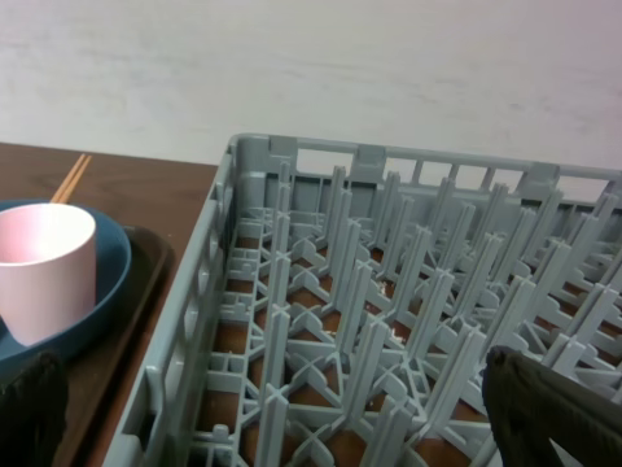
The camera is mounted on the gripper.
<question>If the camera had to dodge the pink cup, which way should it dodge, right or left?
Options: left | right</question>
<answer>right</answer>
<question>Sliding the pink cup straight sideways out of the frame, which way is the longer trip, left or right?
Options: left | right</question>
<answer>right</answer>
